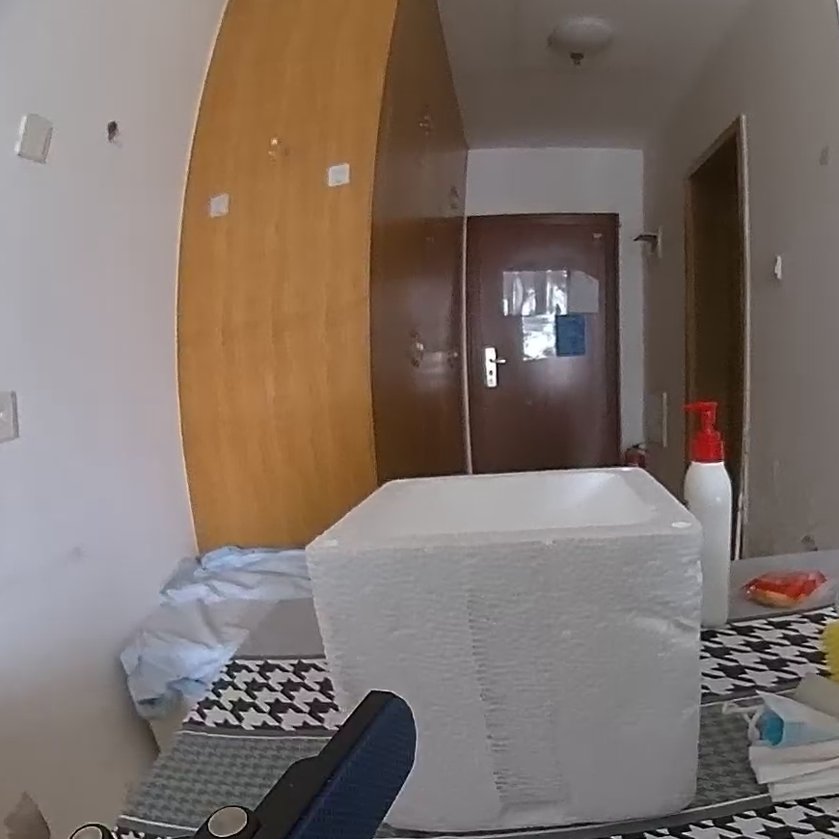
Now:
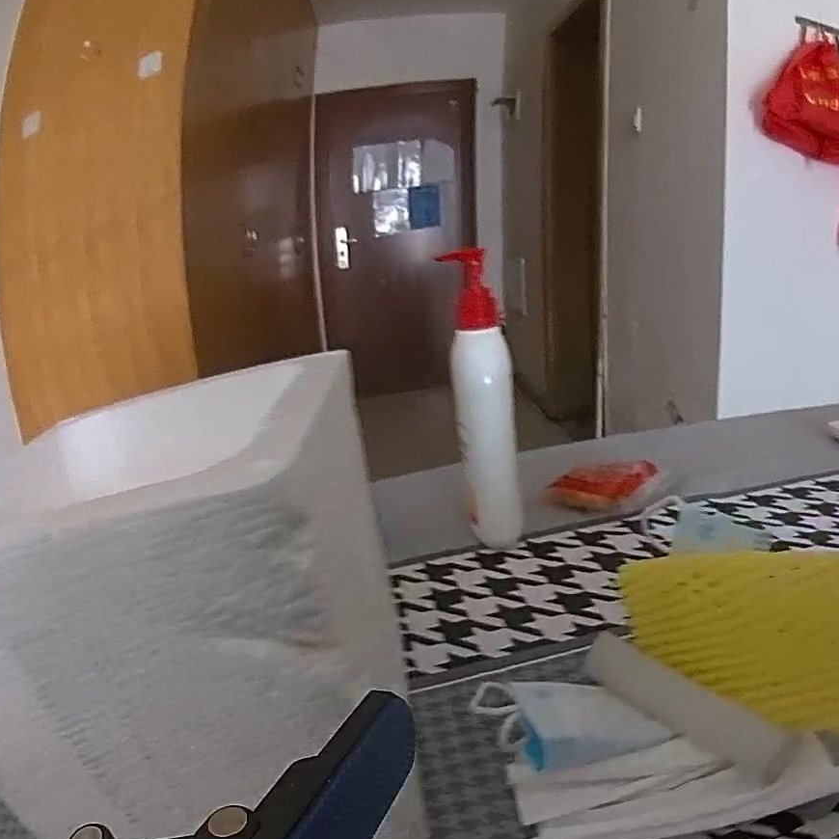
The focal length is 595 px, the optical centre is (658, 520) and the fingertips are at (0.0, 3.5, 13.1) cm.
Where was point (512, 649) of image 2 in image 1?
[734, 690]
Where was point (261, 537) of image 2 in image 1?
[687, 560]
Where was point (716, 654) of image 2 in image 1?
out of view
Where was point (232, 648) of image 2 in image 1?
[645, 624]
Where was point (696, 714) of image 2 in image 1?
out of view
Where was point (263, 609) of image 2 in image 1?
[673, 602]
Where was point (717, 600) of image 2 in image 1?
out of view
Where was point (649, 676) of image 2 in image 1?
out of view
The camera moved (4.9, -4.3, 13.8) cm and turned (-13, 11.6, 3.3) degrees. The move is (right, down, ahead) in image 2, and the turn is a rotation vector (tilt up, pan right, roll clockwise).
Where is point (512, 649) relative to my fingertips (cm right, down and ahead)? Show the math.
In image 1: (734, 690)
Lens distortion: too large to triangulate
Depth ≈ 30.4 cm
Right of the camera ≈ -7.8 cm
Down from the camera ≈ 6.9 cm
Offset = (right, down, depth) - fingertips = (-7.8, 6.9, 30.4) - (0.0, 3.5, 13.1) = (-7.8, 3.4, 17.3) cm
Between the fingers? no
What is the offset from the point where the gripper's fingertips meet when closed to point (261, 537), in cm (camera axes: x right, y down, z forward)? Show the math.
In image 1: (687, 560)
Lens distortion: too large to triangulate
Depth ≈ 11.3 cm
Right of the camera ≈ -9.0 cm
Down from the camera ≈ 0.4 cm
Offset = (right, down, depth) - fingertips = (-9.0, 0.4, 11.3) - (0.0, 3.5, 13.1) = (-9.0, -3.1, -1.8) cm
Between the fingers? no
